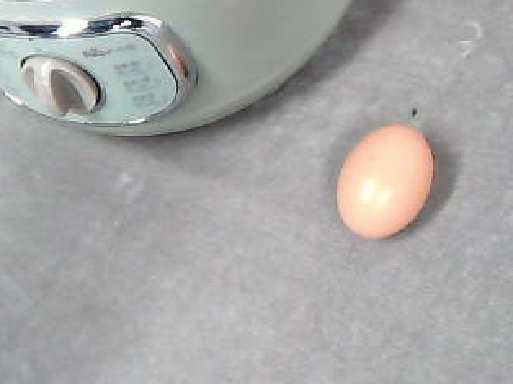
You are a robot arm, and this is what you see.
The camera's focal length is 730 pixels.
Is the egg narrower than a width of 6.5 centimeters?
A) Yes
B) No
A
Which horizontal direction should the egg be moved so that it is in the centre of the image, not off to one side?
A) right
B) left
B
